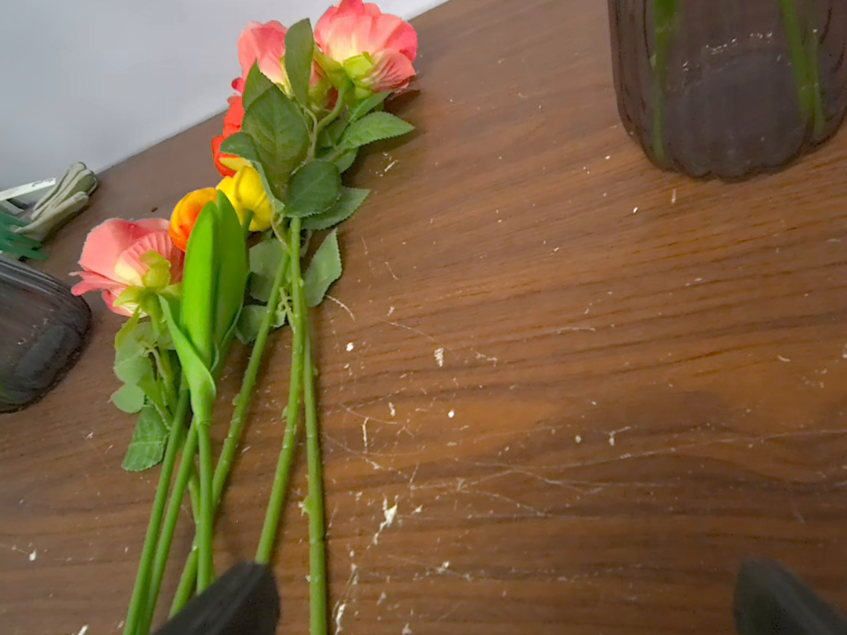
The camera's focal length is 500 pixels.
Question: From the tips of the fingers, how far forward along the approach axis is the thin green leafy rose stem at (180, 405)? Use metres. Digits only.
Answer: 0.163

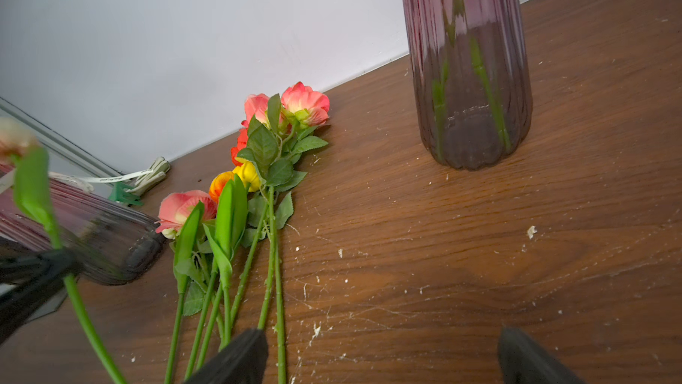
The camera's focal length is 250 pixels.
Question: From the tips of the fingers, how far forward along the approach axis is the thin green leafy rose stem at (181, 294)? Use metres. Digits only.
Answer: 0.161

